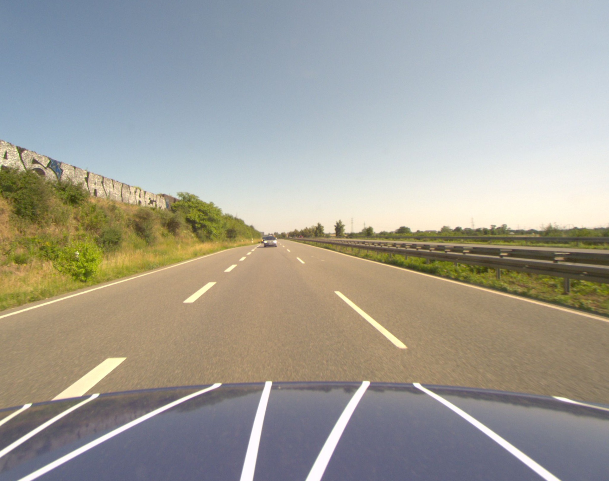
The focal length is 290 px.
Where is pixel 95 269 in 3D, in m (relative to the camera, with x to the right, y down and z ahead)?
(-7.42, 1.04, 9.30)

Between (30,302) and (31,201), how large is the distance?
29.9 ft

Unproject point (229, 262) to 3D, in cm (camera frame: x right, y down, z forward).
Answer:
(-512, 145, 1859)

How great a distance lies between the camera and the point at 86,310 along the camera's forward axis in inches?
254

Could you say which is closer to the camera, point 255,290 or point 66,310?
point 66,310

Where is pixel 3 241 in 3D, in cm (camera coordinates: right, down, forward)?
(-1279, 5, 1069)

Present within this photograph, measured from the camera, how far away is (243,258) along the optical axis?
69.9 feet

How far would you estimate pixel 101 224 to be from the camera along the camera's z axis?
1683 cm

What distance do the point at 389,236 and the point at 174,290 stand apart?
5032 centimetres

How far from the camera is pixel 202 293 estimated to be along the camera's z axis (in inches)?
328

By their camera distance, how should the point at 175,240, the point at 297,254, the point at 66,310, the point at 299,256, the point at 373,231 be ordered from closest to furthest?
the point at 66,310 < the point at 299,256 < the point at 297,254 < the point at 175,240 < the point at 373,231

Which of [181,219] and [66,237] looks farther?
[181,219]

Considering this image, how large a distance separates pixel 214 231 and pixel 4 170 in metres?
29.9

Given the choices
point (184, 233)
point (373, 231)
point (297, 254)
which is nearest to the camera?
point (297, 254)

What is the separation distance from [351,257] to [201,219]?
94.2 ft

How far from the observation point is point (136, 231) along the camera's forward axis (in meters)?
23.6

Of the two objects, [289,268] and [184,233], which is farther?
[184,233]

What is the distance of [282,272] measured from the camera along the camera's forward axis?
1270 cm

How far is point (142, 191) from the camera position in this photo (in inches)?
1242

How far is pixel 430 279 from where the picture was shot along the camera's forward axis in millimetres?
10329

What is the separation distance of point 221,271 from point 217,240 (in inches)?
1294

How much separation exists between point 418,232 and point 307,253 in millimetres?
36026

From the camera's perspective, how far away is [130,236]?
67.9 ft
